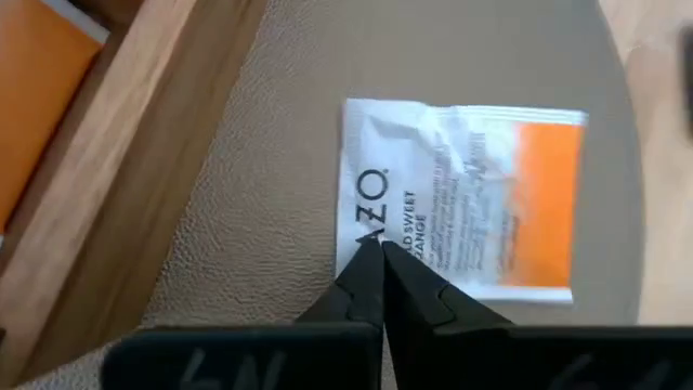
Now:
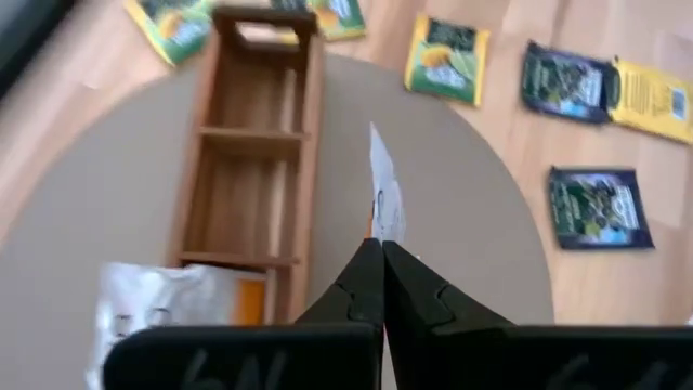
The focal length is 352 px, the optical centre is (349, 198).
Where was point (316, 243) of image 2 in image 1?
[297, 25]
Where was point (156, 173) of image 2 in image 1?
out of view
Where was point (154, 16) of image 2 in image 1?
out of view
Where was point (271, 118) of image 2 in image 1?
out of view
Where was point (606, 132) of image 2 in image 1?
out of view
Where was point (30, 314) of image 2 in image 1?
out of view
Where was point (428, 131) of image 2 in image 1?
out of view
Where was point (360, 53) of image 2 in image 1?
out of view
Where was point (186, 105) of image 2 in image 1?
out of view
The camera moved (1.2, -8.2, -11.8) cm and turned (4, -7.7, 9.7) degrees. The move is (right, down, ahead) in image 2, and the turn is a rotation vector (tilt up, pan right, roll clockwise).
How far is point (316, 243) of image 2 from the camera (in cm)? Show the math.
In image 1: (297, 25)
Lens distortion: small
With the camera's turn undone = (297, 25) rotated by (-4, 7.7, -9.7) degrees = (320, 64)
Disparity in y = 64 - 243 = -179 px
Pixels from centre = 64 - 198 = -134 px
Depth = (focal length * move down - pixels from centre * move ahead) / disparity = (352 * (-8.2) - (-134) * (-11.8)) / (-179) = (-2886.4 - 1581.2) / (-179) = -4467.6 / (-179) = 25.0 cm
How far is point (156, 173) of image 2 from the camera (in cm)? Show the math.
In image 1: out of view, so can't triangulate
Depth by eye ~ 25.5 cm
